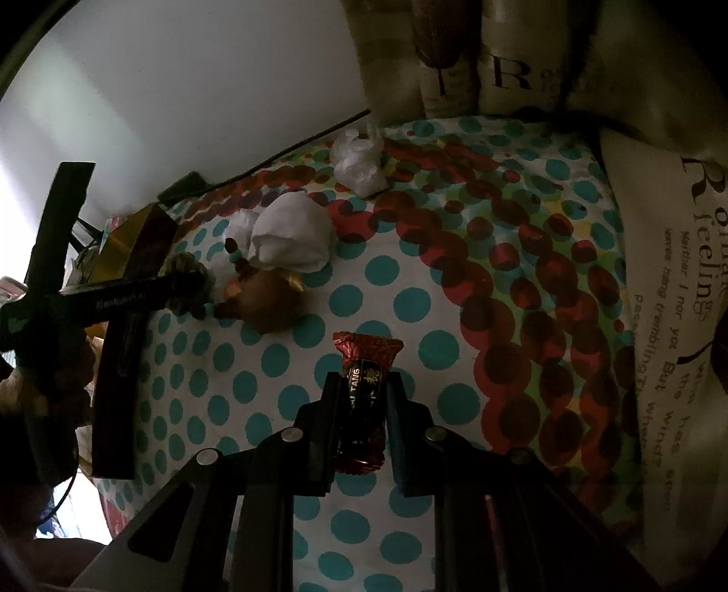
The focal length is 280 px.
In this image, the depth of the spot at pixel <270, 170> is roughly 29 cm.
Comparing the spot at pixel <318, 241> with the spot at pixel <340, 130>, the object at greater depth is the spot at pixel <340, 130>.
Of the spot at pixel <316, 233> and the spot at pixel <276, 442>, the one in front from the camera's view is the spot at pixel <276, 442>.
